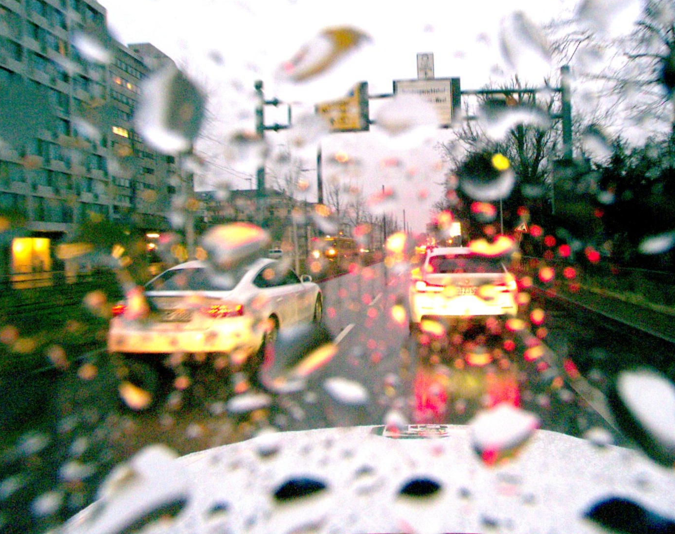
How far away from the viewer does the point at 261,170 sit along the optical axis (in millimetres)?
17656

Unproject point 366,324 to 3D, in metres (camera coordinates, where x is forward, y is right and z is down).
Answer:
(7.14, 0.48, 0.84)

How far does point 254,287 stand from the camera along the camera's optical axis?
5407 mm

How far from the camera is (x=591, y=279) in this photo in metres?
12.3

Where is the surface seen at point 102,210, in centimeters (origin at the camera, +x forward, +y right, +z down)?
(6030, -2711, -675)

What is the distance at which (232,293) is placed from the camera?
5.66 m

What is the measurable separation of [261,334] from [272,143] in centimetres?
1197

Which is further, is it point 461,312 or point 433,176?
point 433,176

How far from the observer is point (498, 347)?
6.88m

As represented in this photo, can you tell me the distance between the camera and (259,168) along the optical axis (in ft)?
57.8

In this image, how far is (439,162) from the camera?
16.3 meters

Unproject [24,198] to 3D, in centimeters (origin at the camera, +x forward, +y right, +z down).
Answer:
(4902, -2883, -642)

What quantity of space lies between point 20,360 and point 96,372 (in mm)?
2161

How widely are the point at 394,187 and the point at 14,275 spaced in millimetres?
46908

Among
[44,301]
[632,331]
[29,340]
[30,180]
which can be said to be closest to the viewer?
[632,331]

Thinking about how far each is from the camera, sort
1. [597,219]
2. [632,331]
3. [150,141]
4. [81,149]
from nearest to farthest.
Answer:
[632,331]
[150,141]
[597,219]
[81,149]

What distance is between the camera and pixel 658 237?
37.6 ft

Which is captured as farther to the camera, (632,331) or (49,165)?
(49,165)

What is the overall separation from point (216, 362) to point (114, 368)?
38.4 inches

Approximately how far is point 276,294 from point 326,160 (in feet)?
35.9

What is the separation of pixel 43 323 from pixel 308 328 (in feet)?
19.5

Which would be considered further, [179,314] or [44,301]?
[44,301]

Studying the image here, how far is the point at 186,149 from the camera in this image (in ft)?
42.3
